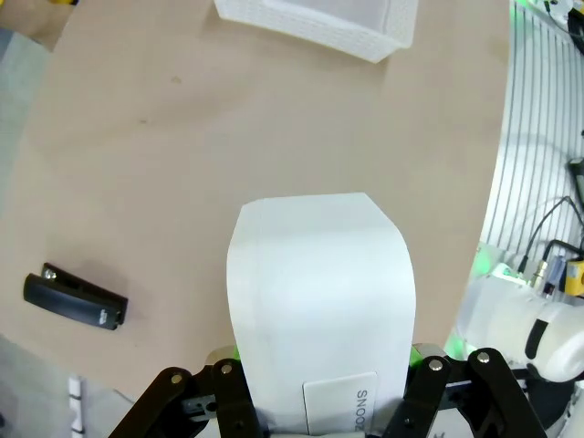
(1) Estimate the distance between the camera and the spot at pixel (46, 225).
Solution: 0.307 meters
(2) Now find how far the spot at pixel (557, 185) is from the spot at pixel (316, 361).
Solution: 0.786 meters
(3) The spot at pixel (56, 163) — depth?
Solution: 0.302 meters
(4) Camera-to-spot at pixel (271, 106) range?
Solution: 0.338 meters
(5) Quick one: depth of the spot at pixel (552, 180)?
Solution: 0.580 meters
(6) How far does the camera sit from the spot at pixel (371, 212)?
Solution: 0.101 meters
